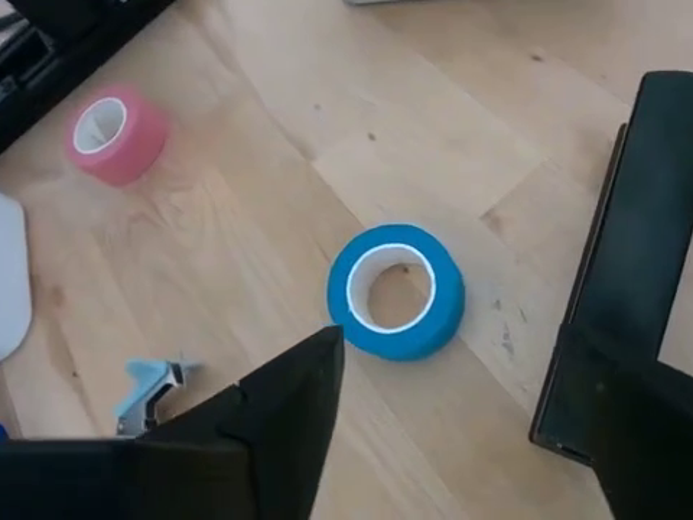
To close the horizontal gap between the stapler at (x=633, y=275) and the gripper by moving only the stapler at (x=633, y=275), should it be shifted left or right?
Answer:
Left.
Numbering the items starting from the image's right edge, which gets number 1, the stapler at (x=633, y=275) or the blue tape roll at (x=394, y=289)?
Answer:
The stapler.
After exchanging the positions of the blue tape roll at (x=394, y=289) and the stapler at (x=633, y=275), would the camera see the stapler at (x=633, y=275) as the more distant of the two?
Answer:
Yes.
